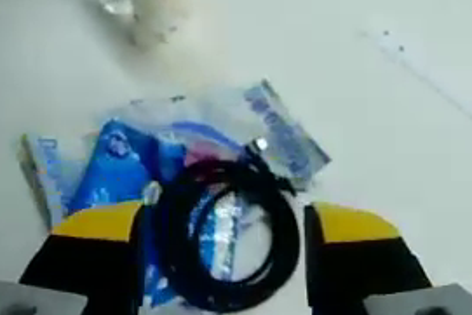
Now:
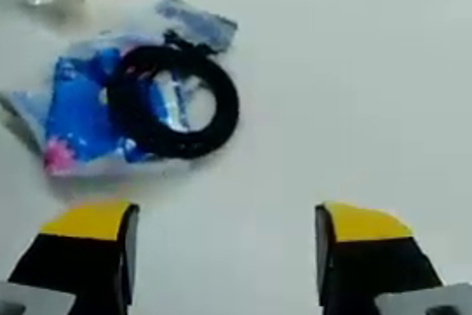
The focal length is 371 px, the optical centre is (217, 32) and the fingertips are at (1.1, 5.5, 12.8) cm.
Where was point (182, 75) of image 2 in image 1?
[246, 202]
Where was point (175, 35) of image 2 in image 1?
[257, 152]
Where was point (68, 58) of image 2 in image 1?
[123, 124]
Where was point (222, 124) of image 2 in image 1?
[267, 280]
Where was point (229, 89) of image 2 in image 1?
[293, 244]
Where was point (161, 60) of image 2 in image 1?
[231, 177]
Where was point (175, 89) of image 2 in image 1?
[233, 220]
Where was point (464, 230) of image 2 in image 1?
out of view
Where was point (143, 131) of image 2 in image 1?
[181, 268]
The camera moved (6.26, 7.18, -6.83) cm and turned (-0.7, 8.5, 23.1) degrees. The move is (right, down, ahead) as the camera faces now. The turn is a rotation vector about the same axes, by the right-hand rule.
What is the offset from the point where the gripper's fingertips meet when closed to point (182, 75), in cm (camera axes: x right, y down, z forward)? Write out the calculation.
Match in image 1: (246, 202)
Lens distortion: too large to triangulate
Estimated depth ≈ 32.3 cm
Right of the camera = (x - centre x) * depth / focal length = (182 - 217) * 32.3 / 371 = -3.0 cm
Down from the camera = (y - centre y) * depth / focal length = (75 - 32) * 32.3 / 371 = 3.7 cm
From the fingertips = (right, down, depth) - fingertips = (-3.0, 3.7, 32.3) - (1.1, 5.5, 12.8) = (-4.1, -1.8, 19.5) cm
Is that point where the fingertips would close? no
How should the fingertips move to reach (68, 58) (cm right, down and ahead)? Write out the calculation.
Match in image 1: (123, 124)
Lens distortion: small
Without the rotation = (123, 124) rotated by (0.7, -8.5, -23.1) degrees = (109, 165)
Parallax in y = 165 - 58 = 107 px
Pixels from centre = 165 - 32 = 133 px
Depth = (focal length * move down - pixels from centre * move ahead) / parallax = (371 * 7.18 - 133 * (-6.83)) / 107 = (2663.78 - (-908.39)) / 107 = 3572.17 / 107 = 33.4 cm
Right of the camera ≈ -14.3 cm
Down from the camera ≈ 2.5 cm
From the fingertips = (right, down, depth) - fingertips = (-14.3, 2.5, 33.4) - (1.1, 5.5, 12.8) = (-15.4, -3.0, 20.6) cm
Is that point where the fingertips would close? no
